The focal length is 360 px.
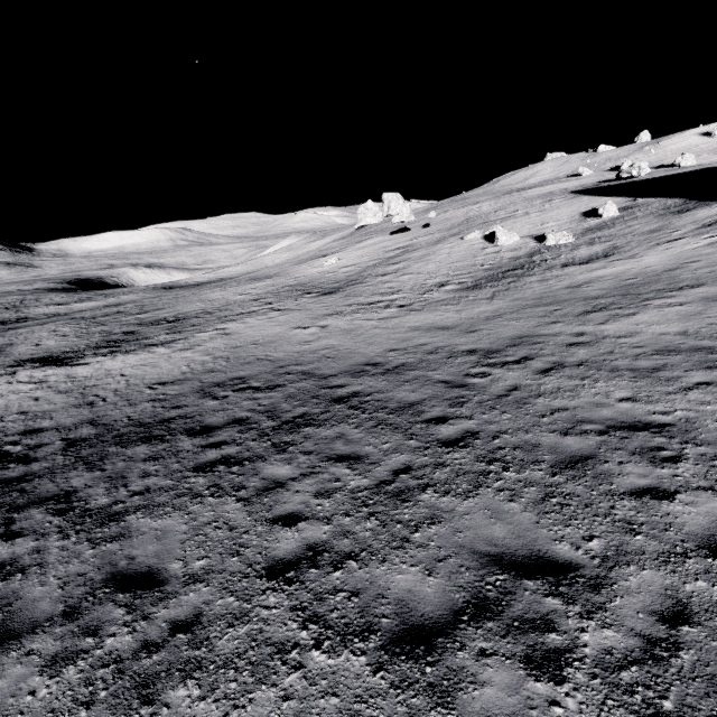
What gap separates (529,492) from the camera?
590cm

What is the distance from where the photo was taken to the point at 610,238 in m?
21.5

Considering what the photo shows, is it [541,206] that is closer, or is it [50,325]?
[541,206]

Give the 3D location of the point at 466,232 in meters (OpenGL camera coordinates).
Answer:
(10.88, 12.69, -36.09)

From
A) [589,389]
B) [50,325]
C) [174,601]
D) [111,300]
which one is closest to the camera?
[174,601]

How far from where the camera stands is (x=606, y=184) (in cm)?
3712

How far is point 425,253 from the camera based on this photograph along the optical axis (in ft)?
111

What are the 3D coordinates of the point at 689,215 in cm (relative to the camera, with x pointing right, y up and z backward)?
(1866, 805, -2020)

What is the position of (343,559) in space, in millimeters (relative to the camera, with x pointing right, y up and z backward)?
(-225, -2991, -5332)

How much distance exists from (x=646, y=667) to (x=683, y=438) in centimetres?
444

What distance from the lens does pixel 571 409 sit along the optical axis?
7930 mm

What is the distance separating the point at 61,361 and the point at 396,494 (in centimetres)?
2640

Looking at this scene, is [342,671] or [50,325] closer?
[342,671]

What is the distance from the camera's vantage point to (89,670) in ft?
14.5

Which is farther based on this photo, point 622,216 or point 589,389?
point 622,216

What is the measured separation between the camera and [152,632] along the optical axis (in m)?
4.74

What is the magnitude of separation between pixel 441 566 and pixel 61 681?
490cm

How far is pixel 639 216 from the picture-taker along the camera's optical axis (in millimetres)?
23094

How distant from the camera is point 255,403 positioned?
1174cm

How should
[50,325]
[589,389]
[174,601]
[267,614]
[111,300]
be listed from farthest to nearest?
[111,300] → [50,325] → [589,389] → [174,601] → [267,614]

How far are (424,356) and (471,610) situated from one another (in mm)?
9109

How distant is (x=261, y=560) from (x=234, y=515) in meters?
1.39

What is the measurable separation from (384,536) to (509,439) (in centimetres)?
337
